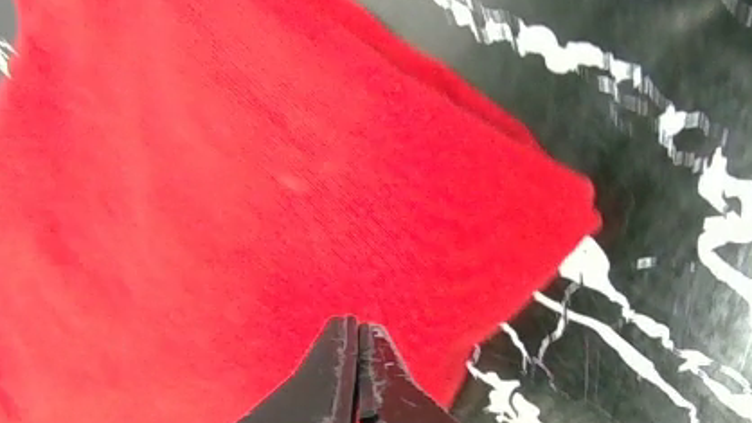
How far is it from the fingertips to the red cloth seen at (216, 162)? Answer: 9.0 centimetres
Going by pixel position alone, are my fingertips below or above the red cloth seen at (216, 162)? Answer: below
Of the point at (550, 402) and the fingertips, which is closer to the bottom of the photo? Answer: the point at (550, 402)
